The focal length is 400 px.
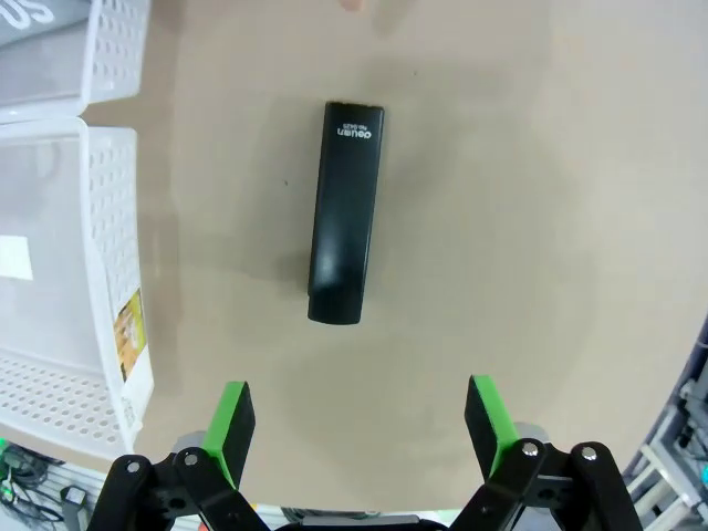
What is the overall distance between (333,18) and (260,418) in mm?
280

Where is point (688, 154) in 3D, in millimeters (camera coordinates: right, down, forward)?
(261, -92, 226)

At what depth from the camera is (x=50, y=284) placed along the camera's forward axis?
241mm

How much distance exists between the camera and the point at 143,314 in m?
0.250

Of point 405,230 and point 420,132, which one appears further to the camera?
point 405,230

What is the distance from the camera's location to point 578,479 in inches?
3.21

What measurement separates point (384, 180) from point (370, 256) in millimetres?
47

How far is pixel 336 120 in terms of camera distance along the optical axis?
184 mm

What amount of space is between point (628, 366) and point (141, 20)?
450 millimetres

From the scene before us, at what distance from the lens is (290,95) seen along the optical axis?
0.687ft

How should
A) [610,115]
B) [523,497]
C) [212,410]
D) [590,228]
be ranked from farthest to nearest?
[212,410]
[590,228]
[610,115]
[523,497]

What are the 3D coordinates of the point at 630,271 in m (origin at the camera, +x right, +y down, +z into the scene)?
(0.211, 0.000, 0.260)

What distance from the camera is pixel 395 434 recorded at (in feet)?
0.991

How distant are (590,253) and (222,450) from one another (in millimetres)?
263

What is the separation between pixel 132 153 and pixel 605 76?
0.305 m

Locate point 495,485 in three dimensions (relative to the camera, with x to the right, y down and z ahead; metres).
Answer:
(0.033, 0.050, 0.081)

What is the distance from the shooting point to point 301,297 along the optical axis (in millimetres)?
255

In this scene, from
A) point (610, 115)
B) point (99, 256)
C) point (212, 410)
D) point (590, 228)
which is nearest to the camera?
point (99, 256)

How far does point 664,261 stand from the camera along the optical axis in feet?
0.847

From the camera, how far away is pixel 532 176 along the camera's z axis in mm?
232

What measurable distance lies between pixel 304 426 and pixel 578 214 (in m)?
0.254

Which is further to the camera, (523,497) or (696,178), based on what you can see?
(696,178)

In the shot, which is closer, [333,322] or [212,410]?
[333,322]
